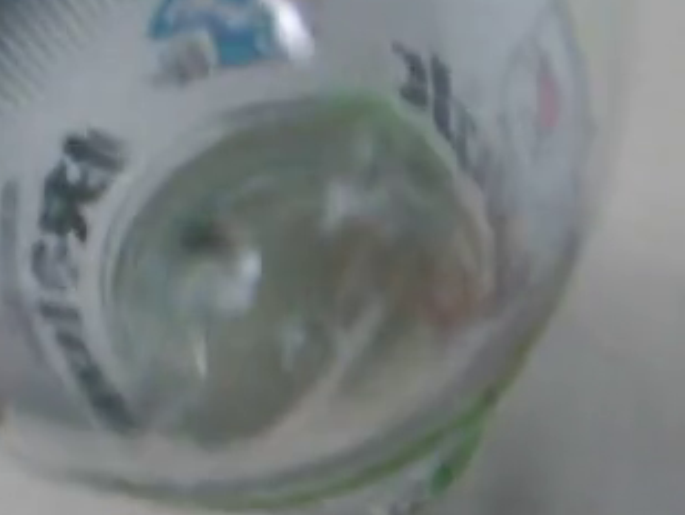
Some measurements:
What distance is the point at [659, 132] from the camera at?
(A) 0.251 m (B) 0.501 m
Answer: (A) 0.251 m
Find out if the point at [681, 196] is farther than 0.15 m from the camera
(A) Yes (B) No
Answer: (A) Yes
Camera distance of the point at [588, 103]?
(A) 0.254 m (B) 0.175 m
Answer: (A) 0.254 m
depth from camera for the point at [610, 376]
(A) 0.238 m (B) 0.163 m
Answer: (A) 0.238 m
